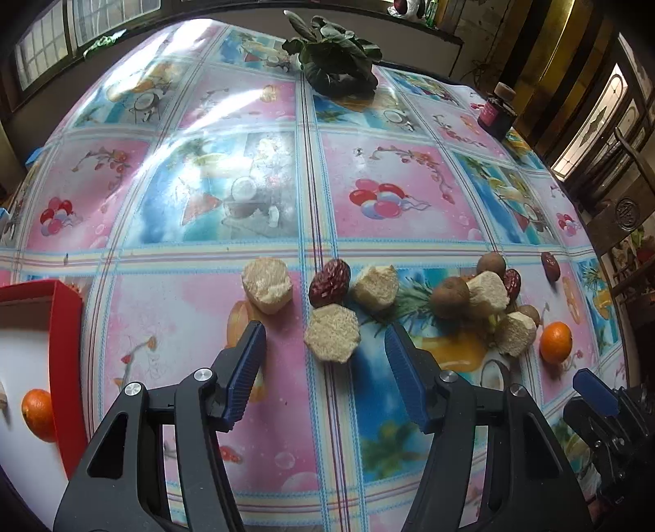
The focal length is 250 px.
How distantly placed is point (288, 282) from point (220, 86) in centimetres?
28.3

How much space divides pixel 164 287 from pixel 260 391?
8.4cm

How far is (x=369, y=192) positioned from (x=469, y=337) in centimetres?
12.7

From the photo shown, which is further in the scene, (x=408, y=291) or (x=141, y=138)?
(x=141, y=138)

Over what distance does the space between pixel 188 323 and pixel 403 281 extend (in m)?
0.131

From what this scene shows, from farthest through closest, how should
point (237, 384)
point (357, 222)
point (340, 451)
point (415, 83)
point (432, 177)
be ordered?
point (415, 83) → point (432, 177) → point (357, 222) → point (340, 451) → point (237, 384)

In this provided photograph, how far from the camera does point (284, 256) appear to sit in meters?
0.150

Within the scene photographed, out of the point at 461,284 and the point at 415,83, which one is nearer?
the point at 461,284

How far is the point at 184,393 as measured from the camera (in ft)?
0.212

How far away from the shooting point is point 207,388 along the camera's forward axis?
7.0cm

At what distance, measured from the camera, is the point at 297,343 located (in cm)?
12.8

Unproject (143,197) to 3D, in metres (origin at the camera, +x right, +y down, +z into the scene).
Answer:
(-0.147, -0.056, 0.160)

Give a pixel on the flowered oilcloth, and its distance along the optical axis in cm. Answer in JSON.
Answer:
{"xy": [389, 164], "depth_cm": 20.8}

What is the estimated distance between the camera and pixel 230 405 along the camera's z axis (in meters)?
0.067

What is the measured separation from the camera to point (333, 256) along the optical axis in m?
0.154

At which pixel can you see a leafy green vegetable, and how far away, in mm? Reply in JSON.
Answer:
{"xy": [336, 66], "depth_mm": 248}

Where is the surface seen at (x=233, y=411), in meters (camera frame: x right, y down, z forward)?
(-0.029, 0.046, 0.068)

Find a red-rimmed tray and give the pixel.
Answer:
(66, 352)

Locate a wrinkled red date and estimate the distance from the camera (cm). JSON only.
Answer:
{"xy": [330, 282], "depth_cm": 12.9}

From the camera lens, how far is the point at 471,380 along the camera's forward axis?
12.7 centimetres

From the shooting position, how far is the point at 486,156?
0.260 metres

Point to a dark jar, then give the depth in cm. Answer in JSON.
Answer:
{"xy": [498, 111], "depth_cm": 27.0}
